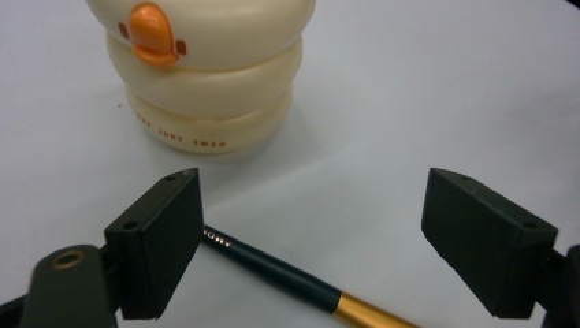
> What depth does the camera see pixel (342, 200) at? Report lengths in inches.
7 inches
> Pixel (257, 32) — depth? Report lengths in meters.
0.12 meters
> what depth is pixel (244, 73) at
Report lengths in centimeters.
13 centimeters
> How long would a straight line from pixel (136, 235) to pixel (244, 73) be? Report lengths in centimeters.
9 centimeters
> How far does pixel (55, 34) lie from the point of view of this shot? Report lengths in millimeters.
217 millimeters
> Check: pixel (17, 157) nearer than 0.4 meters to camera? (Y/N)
Y
